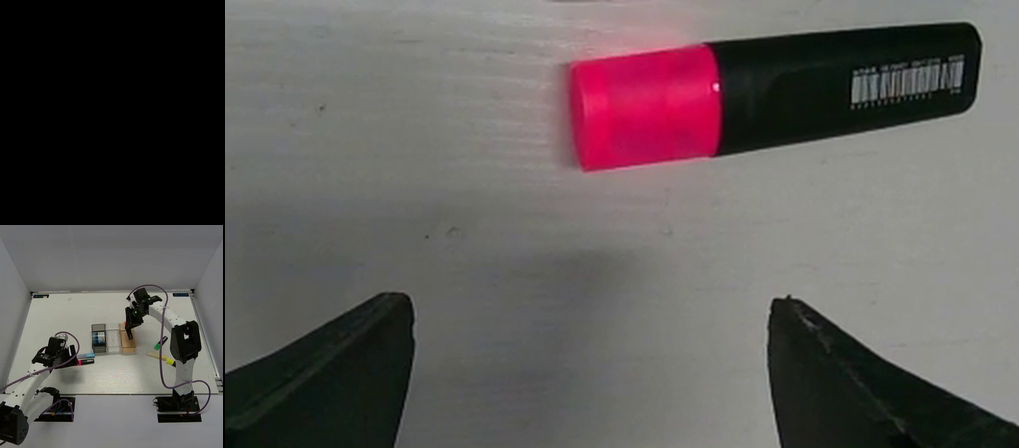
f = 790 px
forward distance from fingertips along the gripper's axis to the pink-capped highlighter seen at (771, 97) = 5.9 centimetres
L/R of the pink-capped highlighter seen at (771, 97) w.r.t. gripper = Right
